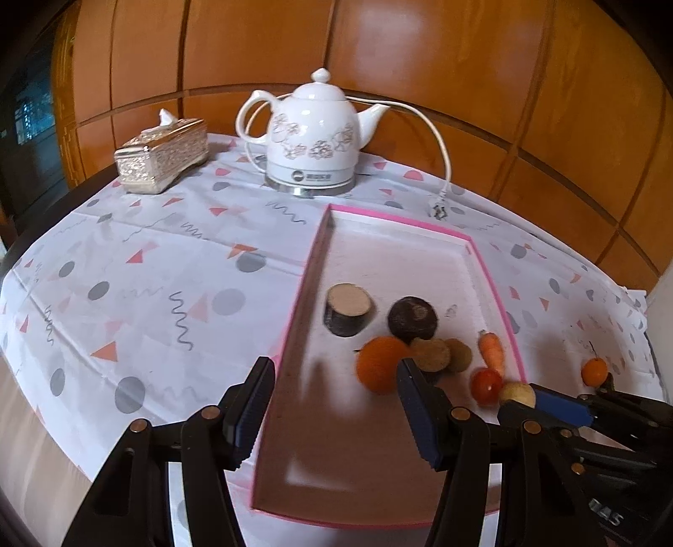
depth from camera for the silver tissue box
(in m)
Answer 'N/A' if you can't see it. 0.316 metres from the camera.
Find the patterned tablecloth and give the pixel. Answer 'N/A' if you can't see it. [147, 273]
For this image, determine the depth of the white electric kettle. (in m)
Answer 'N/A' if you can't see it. About 0.307 metres from the camera.
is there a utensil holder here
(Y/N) N.
